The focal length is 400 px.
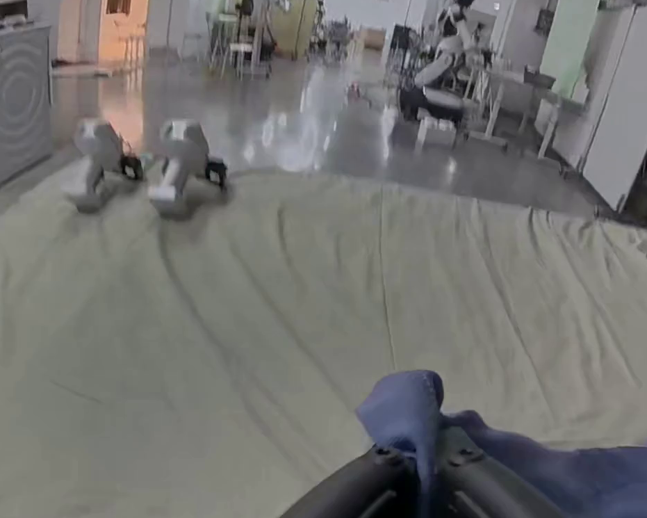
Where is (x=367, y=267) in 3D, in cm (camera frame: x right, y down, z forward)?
(7.9, 1.5, 71.6)

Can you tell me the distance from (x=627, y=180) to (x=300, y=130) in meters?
2.72

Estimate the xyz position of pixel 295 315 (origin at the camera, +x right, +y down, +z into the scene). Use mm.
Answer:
(-44, 83, 591)

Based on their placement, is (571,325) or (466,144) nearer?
(571,325)

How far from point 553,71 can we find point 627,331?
4.11 m

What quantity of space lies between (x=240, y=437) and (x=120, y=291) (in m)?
0.33

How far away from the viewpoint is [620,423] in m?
0.42

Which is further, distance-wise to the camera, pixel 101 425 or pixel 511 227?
pixel 511 227

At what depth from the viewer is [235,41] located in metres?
5.39

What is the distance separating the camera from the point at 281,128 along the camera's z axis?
10.656 ft

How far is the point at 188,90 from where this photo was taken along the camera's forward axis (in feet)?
13.98

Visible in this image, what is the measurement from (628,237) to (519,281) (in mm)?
625

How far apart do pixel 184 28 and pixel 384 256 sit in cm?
703.3

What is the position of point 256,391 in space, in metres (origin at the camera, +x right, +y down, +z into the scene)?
(-0.087, 0.159, 0.468)

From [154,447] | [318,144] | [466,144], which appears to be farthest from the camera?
[466,144]

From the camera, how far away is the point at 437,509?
0.08m

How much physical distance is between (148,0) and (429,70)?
5.37 metres

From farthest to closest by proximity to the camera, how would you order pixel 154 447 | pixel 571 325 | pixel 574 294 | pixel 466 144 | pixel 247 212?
pixel 466 144, pixel 247 212, pixel 574 294, pixel 571 325, pixel 154 447

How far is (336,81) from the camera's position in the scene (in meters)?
5.47

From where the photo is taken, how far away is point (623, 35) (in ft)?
8.10

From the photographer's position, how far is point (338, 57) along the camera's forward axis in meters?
6.66

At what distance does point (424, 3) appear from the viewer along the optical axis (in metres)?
6.09
